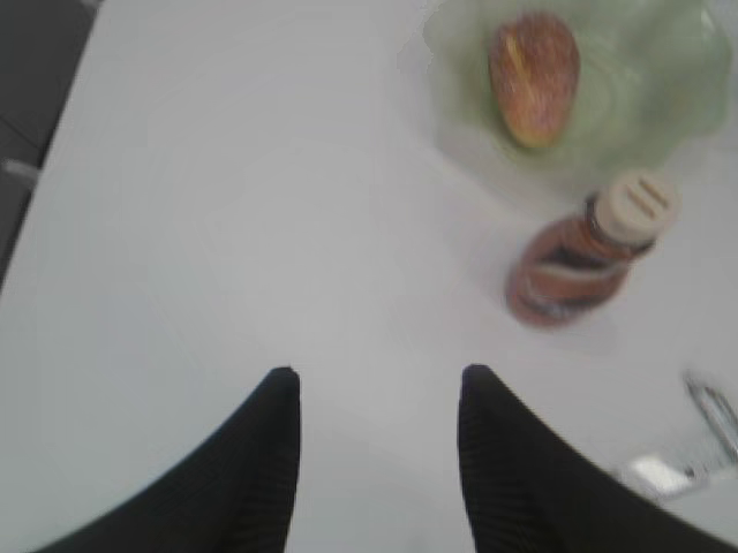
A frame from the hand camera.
How far apart sideways are the gripper tips and the grey pen at (718,414), and in what direction?
Answer: right 21.8 cm
in my own camera frame should I move up or down so I'm pointing straight at the grey pen at (718,414)
Answer: down
how far do the fingers have to go forward to get to the grey pen at (718,414)
Answer: 20.4 cm
